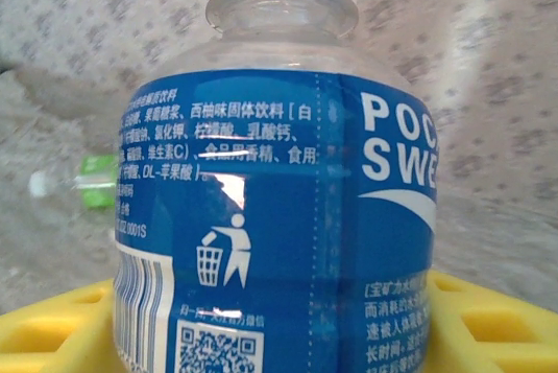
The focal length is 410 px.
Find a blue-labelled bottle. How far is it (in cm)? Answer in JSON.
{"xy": [275, 202], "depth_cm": 5.8}
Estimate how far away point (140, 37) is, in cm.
67.7
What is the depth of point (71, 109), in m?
0.711
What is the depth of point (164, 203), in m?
0.063
